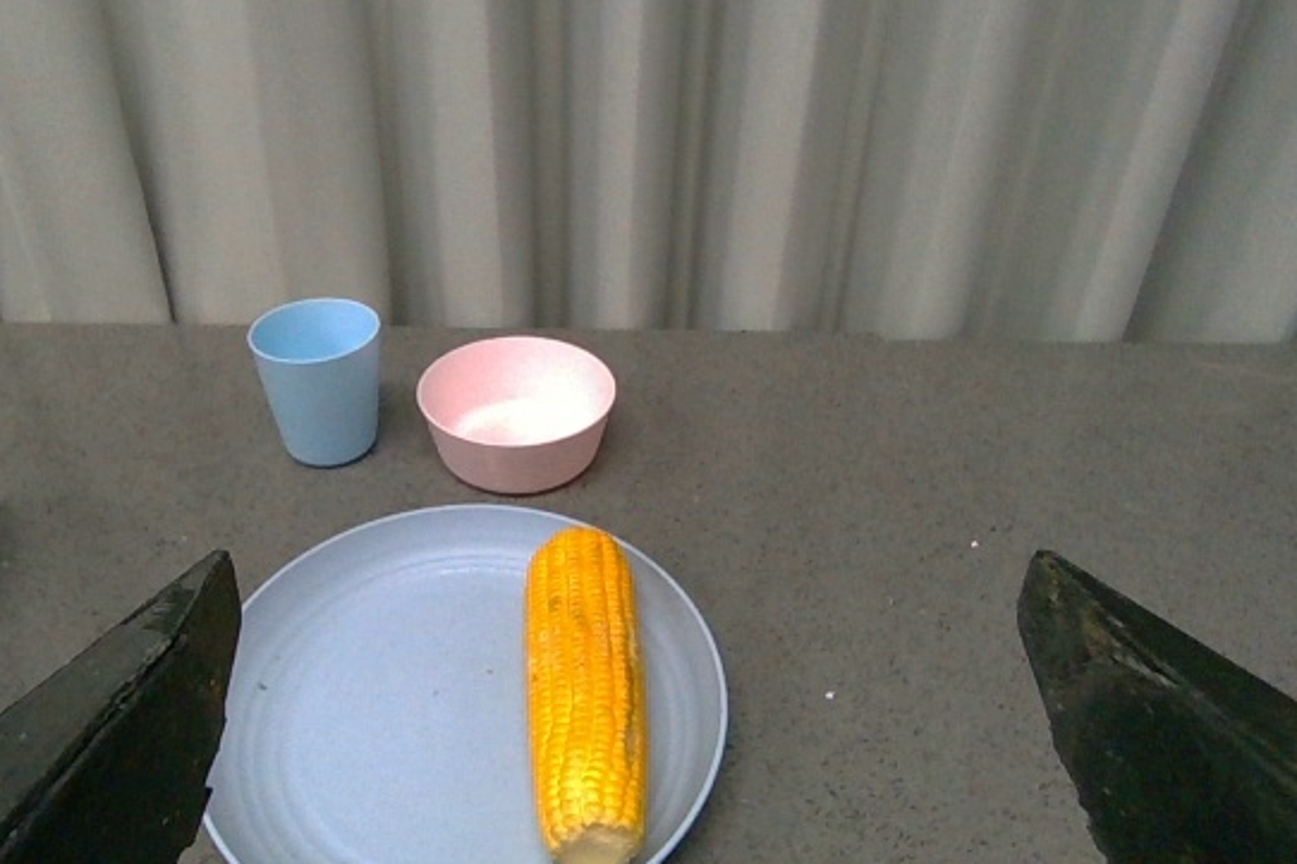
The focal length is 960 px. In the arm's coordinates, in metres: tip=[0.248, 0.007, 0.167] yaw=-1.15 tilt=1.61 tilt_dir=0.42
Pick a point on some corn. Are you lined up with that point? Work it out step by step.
Corn: pixel (585, 690)
Spot straight below the gripper: below the image
Offset right in the image ≈ 0.006 m
Offset up in the image ≈ 0.192 m
Image right, in the arm's axes = (cos(yaw), sin(yaw)) = (cos(-1.15), sin(-1.15)) = (0.408, -0.913)
Image up, in the arm's axes = (-sin(yaw), cos(yaw)) = (0.913, 0.408)
Move = offset right × image right + offset up × image up = 0.006 × (0.408, -0.913) + 0.192 × (0.913, 0.408) = (0.178, 0.073) m
New position = tip + move = (0.248, 0.007) + (0.178, 0.073) = (0.426, 0.080) m
Length of the move = √(0.178² + 0.073²) = 0.192 m
Lined up (within 0.02 m)? 0.192 ≥ 0.02, so no
